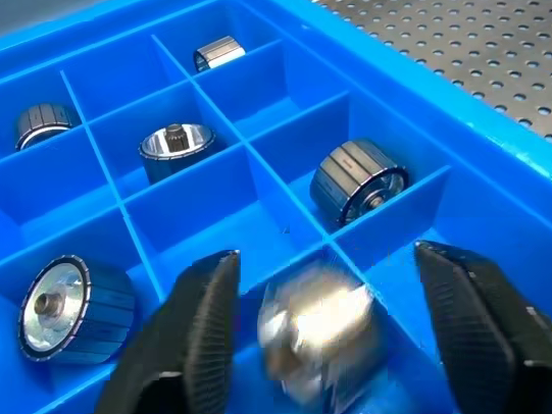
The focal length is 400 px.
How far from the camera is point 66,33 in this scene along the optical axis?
20.2cm

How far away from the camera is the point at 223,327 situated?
86 mm

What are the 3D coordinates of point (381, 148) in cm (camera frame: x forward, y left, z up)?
(15.6, -4.1, 2.3)

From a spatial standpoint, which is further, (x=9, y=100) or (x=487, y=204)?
(x=9, y=100)

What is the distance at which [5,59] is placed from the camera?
19.6cm

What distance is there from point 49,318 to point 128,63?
148mm

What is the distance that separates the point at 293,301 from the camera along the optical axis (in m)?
0.116

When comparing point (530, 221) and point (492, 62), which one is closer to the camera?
point (530, 221)

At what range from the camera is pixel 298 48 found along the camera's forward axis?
0.627ft

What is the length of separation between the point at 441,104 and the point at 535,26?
0.195m

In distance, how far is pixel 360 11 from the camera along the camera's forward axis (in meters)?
0.304

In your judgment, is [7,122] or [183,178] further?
[7,122]

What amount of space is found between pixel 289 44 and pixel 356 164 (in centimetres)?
8.4

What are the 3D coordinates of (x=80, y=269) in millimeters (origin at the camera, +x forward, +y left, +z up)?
(136, 66, -21)

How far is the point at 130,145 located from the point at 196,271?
12.5 centimetres

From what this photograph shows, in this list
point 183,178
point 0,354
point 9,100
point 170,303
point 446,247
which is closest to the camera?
point 170,303

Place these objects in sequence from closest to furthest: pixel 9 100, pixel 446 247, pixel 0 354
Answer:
1. pixel 446 247
2. pixel 0 354
3. pixel 9 100

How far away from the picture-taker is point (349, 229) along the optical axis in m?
0.130

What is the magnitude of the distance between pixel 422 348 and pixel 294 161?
0.102 metres

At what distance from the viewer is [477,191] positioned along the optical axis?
13.0cm

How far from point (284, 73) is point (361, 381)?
158 mm

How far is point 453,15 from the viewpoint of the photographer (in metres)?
0.280

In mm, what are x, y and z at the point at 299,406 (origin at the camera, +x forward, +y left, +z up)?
(131, -8, -65)
